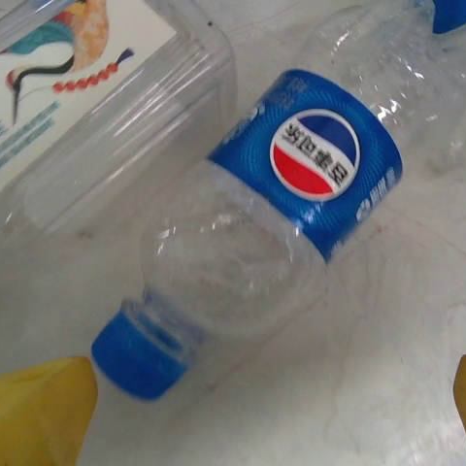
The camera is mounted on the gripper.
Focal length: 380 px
[INFO] jaw alignment to the Pepsi bottle near column 239, row 247 (mm; count right and up as positive): -10, 21
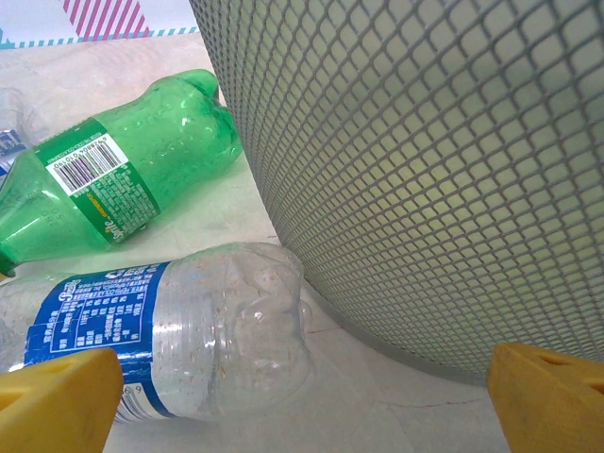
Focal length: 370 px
[INFO] jaw alignment to the green Sprite bottle near column 80, row 191 (mm; count right and up as positive): -101, 13
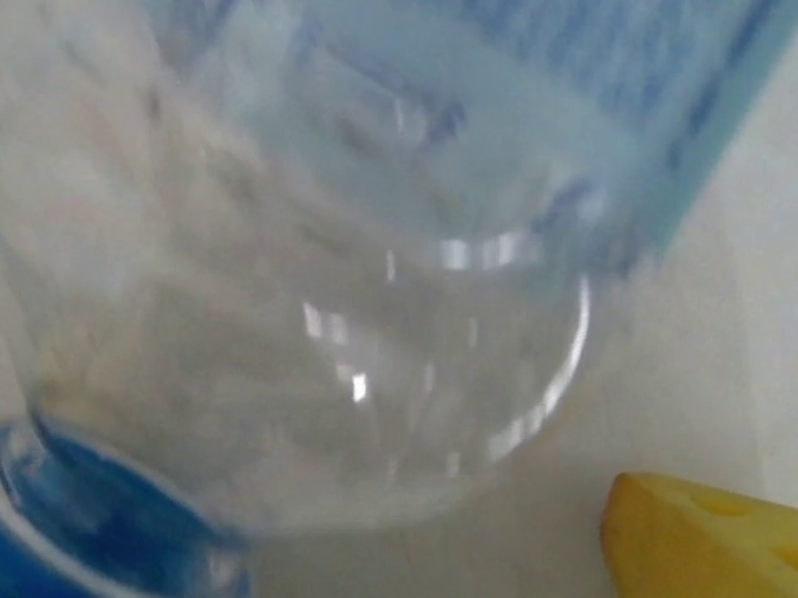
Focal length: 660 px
[INFO] jaw alignment to the bottle near column 339, row 129 (mm; use signs: + is right and up): 5, 48
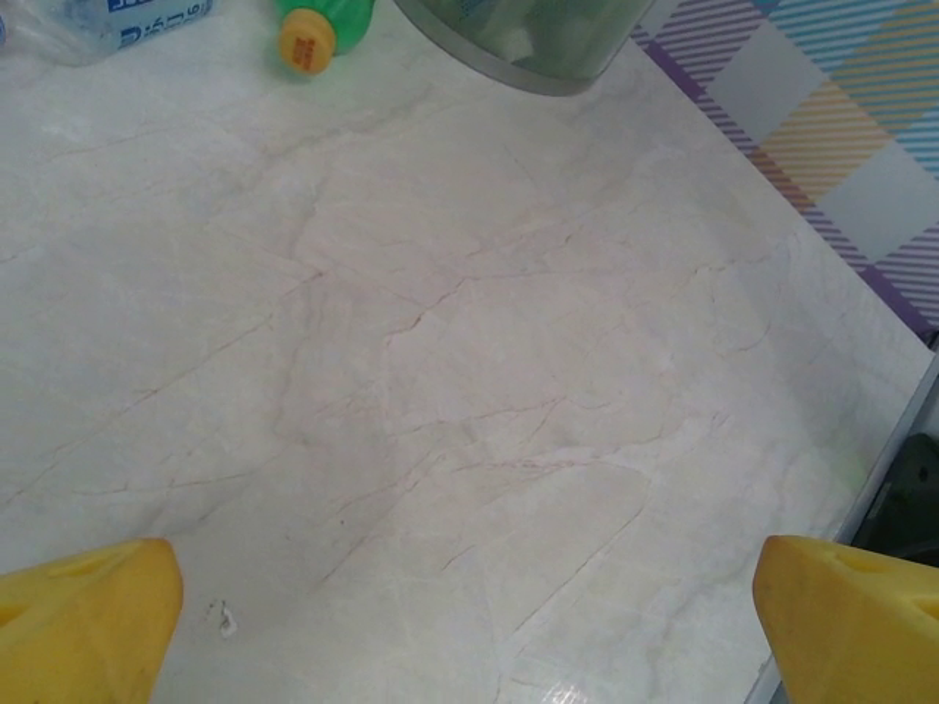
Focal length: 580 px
[INFO] jaw alignment to the green bottle near column 317, row 28 (mm; use signs: + is right and up): -79, 95
